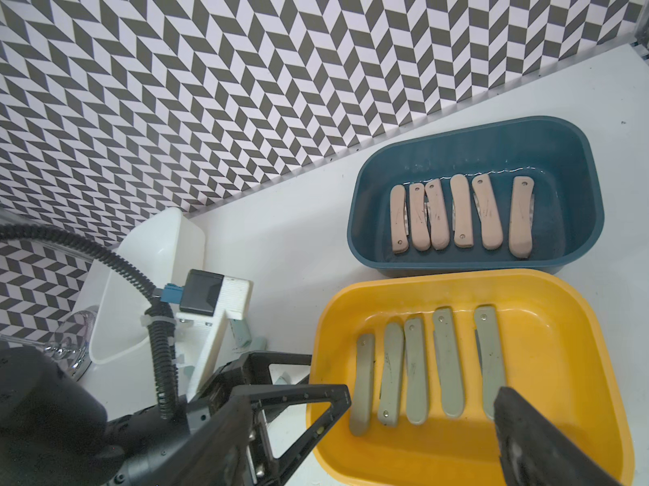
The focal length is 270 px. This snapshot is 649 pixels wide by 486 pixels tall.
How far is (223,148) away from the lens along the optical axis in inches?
20.25

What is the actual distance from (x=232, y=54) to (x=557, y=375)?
20.23 inches

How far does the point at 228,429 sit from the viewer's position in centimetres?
8.1

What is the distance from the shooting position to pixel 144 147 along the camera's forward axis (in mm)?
513

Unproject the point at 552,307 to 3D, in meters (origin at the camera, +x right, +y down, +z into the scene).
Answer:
(0.212, 0.056, 0.236)

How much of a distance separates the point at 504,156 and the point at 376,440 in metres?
0.327

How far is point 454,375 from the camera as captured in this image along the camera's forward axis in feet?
0.849

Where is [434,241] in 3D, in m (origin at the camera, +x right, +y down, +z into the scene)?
(0.135, -0.001, 0.321)

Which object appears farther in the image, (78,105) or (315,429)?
(78,105)

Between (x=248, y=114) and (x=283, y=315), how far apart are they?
310 mm

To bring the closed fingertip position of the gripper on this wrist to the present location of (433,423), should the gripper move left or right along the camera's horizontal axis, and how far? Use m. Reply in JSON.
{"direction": "right", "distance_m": 0.093}

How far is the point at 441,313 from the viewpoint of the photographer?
0.292 metres

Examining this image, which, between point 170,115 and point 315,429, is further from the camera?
point 170,115

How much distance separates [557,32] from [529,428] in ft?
1.702

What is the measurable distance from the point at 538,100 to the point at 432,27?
17.5cm

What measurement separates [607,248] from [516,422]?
29.8cm

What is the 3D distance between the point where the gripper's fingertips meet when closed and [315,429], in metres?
0.130

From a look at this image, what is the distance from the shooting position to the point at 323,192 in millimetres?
449

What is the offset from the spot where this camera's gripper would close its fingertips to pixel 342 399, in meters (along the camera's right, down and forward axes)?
(0.003, 0.062, 0.118)

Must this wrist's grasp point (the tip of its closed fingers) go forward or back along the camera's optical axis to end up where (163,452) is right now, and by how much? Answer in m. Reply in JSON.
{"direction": "forward", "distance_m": 0.087}

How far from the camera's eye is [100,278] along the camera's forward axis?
69.6cm

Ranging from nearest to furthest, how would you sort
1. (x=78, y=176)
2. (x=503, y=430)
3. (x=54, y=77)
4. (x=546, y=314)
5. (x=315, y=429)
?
(x=503, y=430) → (x=315, y=429) → (x=546, y=314) → (x=54, y=77) → (x=78, y=176)

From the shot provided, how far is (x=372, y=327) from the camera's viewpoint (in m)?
0.319

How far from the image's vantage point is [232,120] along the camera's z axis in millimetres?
469

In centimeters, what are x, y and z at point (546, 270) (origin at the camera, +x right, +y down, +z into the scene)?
(20.2, 2.3, 23.2)

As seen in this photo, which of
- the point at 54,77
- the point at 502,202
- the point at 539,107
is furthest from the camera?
the point at 54,77

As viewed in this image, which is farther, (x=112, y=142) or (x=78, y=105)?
(x=112, y=142)
